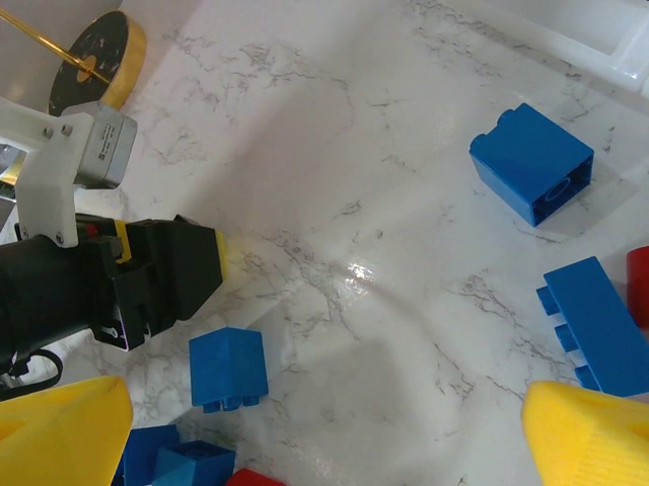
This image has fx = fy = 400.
How far is the table at (335, 172) from me, looking through this camera (mm)?
Answer:
About 259 mm from the camera.
How far is the spot at pixel (151, 29) from me, looking through this camera (mm)?
Answer:
About 447 mm from the camera.
How far is the blue brick at (529, 163) from me, looking through this camera (mm)?
Answer:
About 168 mm from the camera.
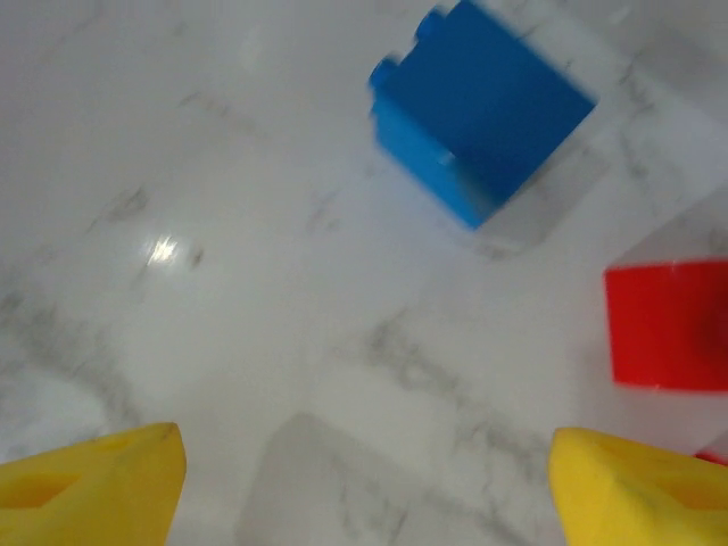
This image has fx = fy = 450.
How far is the spot at pixel (304, 514) from me, looking through this camera (mm)?
Answer:
About 123 mm from the camera.
How far is the red lego at (666, 324) from me, looking through this camera (mm)?
Answer:
About 109 mm from the camera.
How far is the spot at pixel (233, 249) from me, looking through this camera (mm)?
Answer:
About 130 mm from the camera.
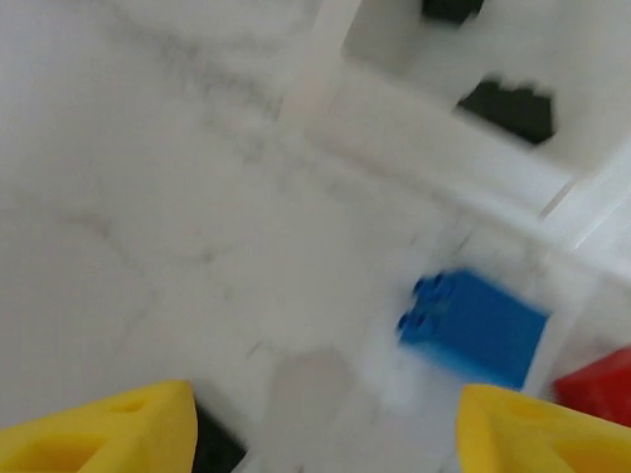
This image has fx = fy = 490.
How far is the blue brick at (472, 327) from me, looking through this camera (mm)?
Answer:
About 172 mm from the camera.
How far is the tray wall at (450, 156) from me, looking through this camera (mm)?
Answer:
About 178 mm from the camera.
How far is the spot at pixel (547, 139) from me, looking through this camera (mm)?
Answer:
About 193 mm from the camera.
